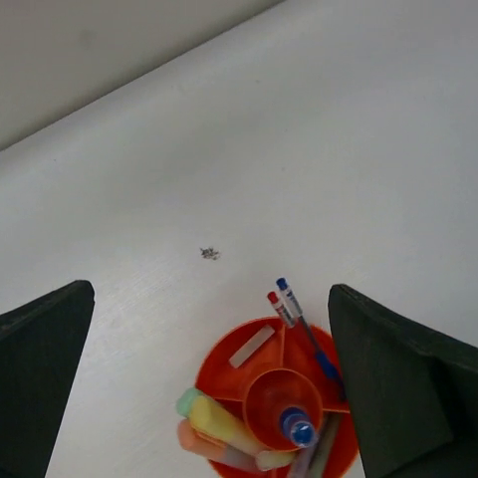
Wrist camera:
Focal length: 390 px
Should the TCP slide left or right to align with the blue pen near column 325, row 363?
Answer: Right
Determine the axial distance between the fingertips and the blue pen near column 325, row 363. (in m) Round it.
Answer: 0.06 meters
